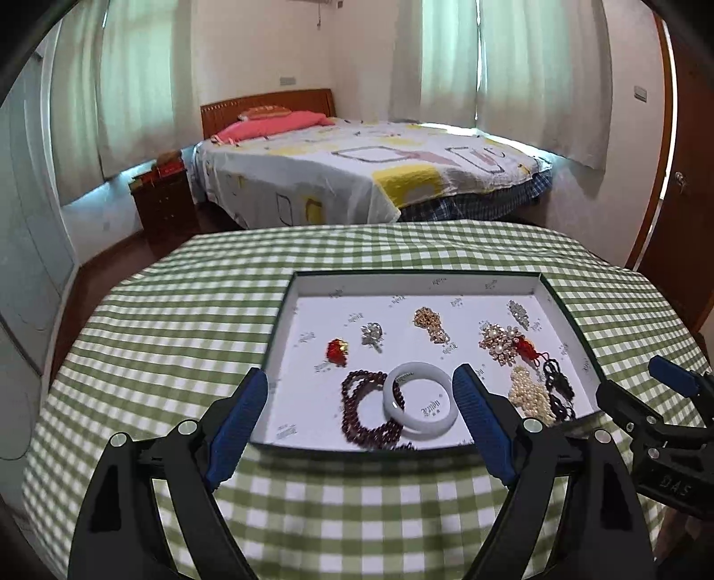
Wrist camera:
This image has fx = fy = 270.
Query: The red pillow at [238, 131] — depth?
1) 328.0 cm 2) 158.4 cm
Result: 2) 158.4 cm
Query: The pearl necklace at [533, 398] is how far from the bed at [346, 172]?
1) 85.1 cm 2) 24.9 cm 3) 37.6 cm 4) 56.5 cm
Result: 4) 56.5 cm
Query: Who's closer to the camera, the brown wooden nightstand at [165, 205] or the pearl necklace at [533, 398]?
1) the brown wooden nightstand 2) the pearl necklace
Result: 2) the pearl necklace
